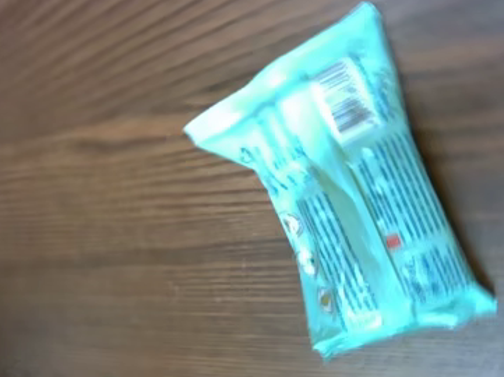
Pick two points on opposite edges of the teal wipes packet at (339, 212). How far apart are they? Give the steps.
Real span ~ 12.4 cm
Edges: (277, 60), (389, 336)
Span in pixels = sqrt((389 - 277)**2 + (336 - 60)**2) = 298 px
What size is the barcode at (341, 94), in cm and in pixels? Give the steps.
Real span ~ 2.7 cm
Edges: (329, 67), (359, 133)
Span in pixels = sqrt((359 - 329)**2 + (133 - 67)**2) = 72 px
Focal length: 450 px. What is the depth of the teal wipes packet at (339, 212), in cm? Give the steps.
Depth = focal length * real span / span in pixels = 450 * 12.4 / 298 = 18.7 cm
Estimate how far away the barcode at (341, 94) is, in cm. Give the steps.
Depth = focal length * real span / span in pixels = 450 * 2.7 / 72 = 16.9 cm
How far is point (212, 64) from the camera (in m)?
0.202
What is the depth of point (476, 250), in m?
0.186
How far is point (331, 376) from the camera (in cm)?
23.7
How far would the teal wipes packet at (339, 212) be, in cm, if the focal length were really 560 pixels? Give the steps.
Depth = focal length * real span / span in pixels = 560 * 12.4 / 298 = 23.3 cm
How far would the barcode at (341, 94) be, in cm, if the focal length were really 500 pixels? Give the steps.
Depth = focal length * real span / span in pixels = 500 * 2.7 / 72 = 18.8 cm
